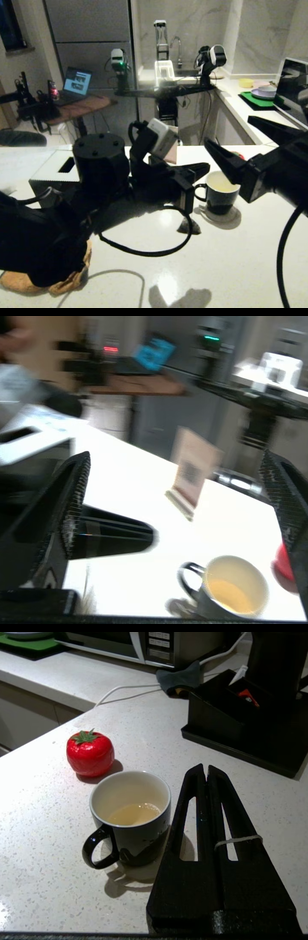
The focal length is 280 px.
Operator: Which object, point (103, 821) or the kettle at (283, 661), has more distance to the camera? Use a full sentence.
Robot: For point (103, 821) versus the kettle at (283, 661), the deeper object is the kettle at (283, 661).
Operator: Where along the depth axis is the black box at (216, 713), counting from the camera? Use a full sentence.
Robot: The distance from the camera to the black box at (216, 713) is 50.9 cm.
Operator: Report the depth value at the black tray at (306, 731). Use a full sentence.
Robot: The distance from the camera to the black tray at (306, 731) is 57.2 cm.
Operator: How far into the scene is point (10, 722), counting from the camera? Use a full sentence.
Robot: Looking through the camera, point (10, 722) is about 109.7 cm away.
